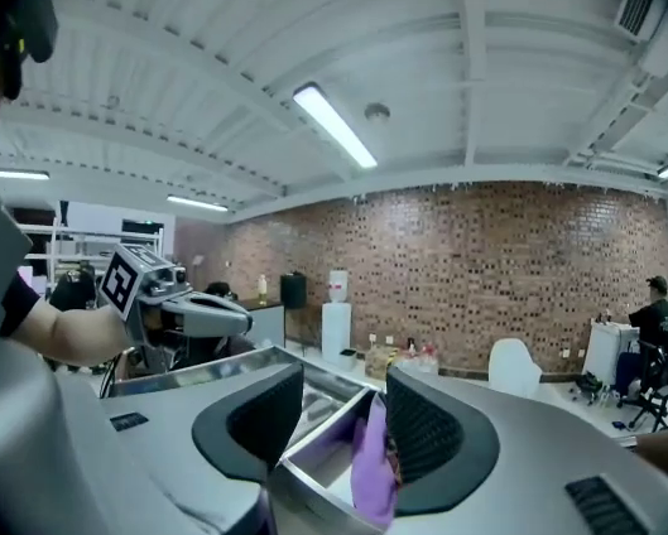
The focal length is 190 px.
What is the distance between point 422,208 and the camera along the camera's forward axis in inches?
106.92

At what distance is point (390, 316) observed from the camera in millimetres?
2942

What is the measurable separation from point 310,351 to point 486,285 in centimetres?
322.8

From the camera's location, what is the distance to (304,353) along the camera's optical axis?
343.1 centimetres

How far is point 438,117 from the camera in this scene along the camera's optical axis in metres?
1.830

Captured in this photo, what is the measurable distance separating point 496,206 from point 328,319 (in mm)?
3143

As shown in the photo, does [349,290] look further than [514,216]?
Yes

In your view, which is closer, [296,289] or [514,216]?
[514,216]

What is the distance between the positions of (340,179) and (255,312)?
10.016ft

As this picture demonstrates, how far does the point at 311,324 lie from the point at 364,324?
3.907ft

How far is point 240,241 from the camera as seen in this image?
5300 millimetres

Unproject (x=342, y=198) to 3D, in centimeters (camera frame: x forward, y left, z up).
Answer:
(348.9, -16.0, 130.2)

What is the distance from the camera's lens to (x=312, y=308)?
3.803 m

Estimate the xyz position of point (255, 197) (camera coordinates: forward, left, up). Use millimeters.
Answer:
(4885, 2143, 1918)

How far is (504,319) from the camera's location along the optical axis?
2041 millimetres

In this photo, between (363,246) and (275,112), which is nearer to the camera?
(275,112)

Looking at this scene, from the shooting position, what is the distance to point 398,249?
2.906 metres
